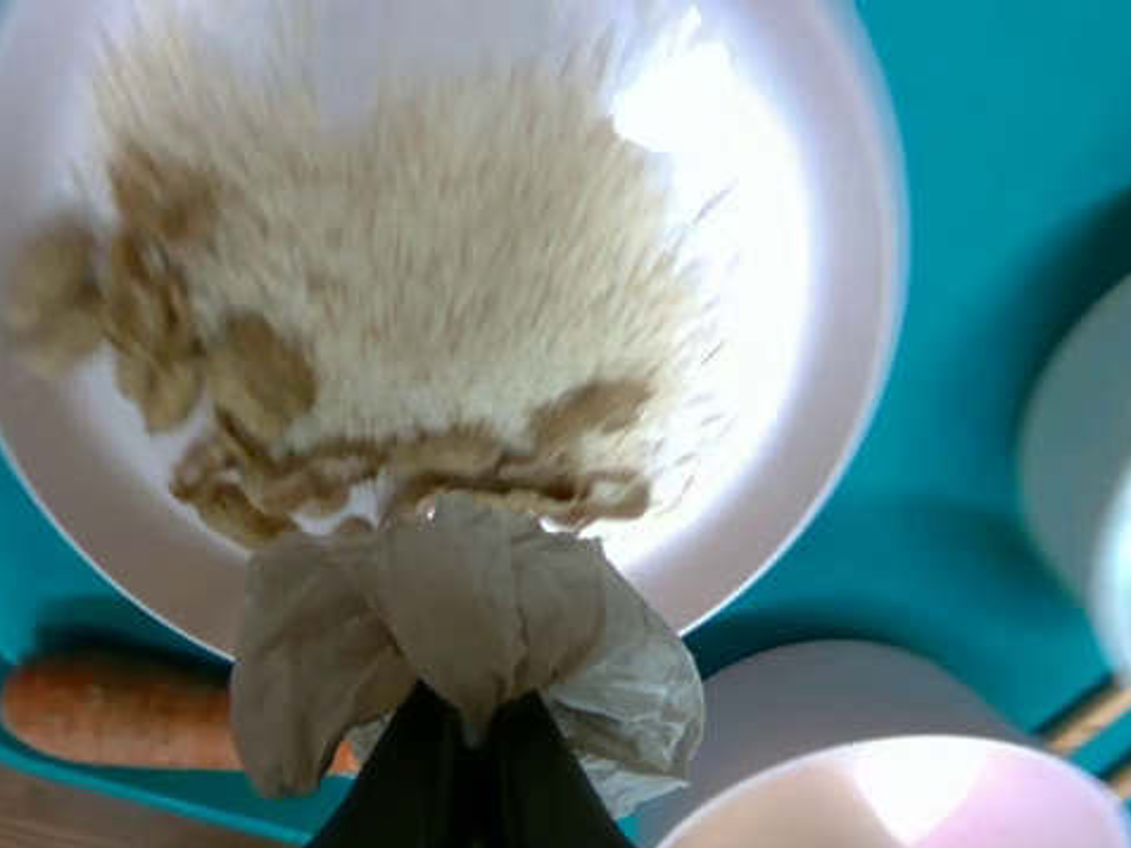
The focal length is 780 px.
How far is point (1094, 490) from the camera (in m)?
0.145
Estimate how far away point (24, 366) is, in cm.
16.2
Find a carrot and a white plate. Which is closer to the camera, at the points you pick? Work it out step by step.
Carrot: at (100, 709), depth ≈ 19.4 cm
White plate: at (818, 193), depth ≈ 14.9 cm
Comparison: 14.9 < 19.4
Answer: white plate
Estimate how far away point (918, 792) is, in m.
0.219
